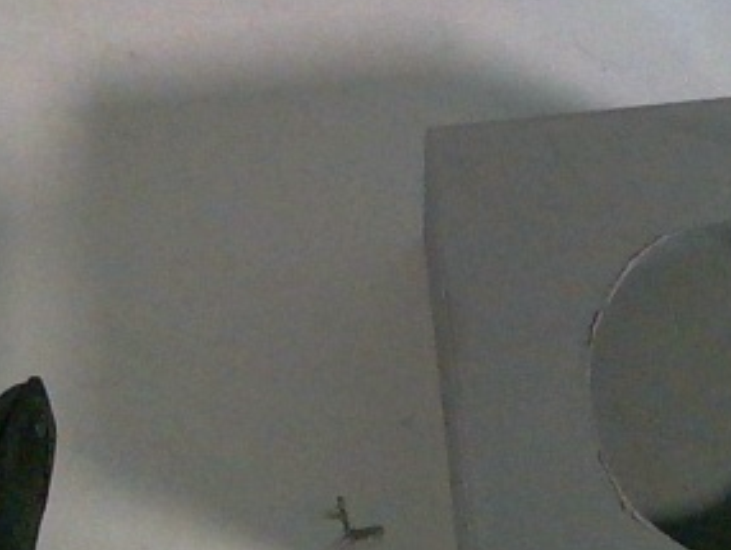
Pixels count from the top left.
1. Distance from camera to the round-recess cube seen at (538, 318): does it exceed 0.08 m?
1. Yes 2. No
1
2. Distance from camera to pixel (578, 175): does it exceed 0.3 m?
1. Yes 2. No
2
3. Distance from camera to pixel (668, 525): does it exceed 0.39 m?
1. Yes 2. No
2
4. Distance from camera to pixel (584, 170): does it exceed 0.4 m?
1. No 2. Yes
1
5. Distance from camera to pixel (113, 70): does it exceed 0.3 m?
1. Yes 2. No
2
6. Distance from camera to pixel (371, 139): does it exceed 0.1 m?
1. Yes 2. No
1
